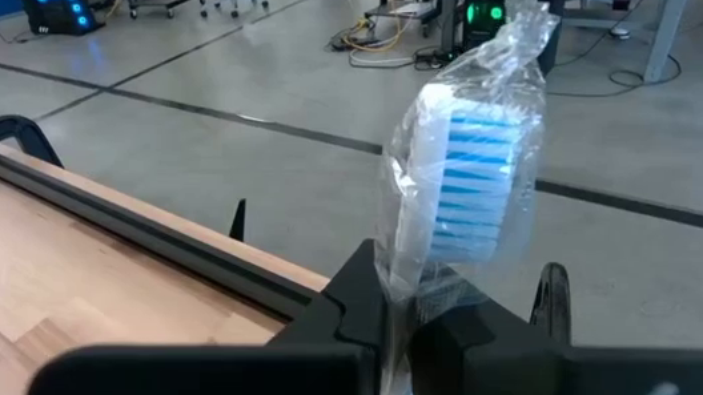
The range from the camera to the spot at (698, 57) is 99 in.
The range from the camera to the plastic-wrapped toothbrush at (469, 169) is 3 in.
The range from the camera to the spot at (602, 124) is 79 in.
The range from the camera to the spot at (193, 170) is 79 in.
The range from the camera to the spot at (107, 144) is 90 in.
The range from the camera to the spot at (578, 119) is 82 in.
